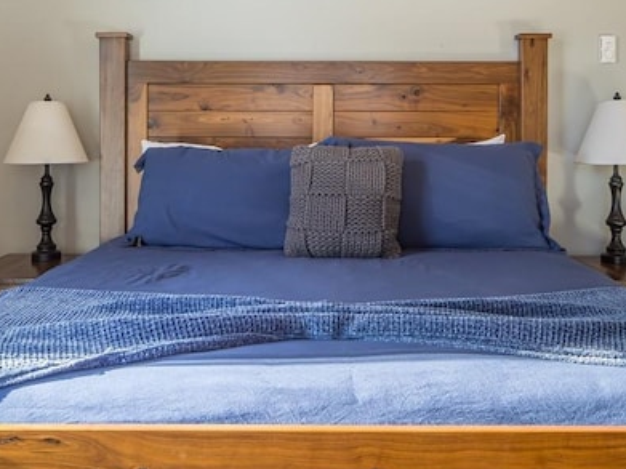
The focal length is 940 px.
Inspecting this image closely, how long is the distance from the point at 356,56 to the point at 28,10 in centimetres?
124

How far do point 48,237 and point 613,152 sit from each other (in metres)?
2.04

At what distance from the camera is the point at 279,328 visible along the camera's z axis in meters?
1.63

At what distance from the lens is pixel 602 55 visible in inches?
138

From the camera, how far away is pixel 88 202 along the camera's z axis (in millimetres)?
3609

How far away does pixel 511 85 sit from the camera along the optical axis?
137 inches

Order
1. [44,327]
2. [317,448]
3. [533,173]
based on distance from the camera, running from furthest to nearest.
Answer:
[533,173]
[44,327]
[317,448]

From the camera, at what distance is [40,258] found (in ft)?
11.1

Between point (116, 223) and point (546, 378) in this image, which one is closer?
point (546, 378)

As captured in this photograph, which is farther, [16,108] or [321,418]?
[16,108]

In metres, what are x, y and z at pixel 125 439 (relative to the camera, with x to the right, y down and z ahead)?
(-0.27, 0.30, 1.36)

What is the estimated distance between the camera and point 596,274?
237 centimetres

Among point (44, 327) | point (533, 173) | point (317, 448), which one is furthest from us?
point (533, 173)

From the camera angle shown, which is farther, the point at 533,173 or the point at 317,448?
the point at 533,173

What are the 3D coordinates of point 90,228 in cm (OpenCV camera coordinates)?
(-85, -2, 362)

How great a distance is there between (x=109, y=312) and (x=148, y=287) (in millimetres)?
396

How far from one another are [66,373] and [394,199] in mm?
1504

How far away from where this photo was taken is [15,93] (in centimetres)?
358

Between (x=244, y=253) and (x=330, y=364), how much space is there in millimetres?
1318

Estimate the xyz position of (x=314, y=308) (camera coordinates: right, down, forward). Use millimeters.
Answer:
(3, 133, 1704)

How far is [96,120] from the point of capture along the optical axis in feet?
11.7

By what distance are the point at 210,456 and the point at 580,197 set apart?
2526 mm

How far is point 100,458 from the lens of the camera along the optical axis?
1367 mm
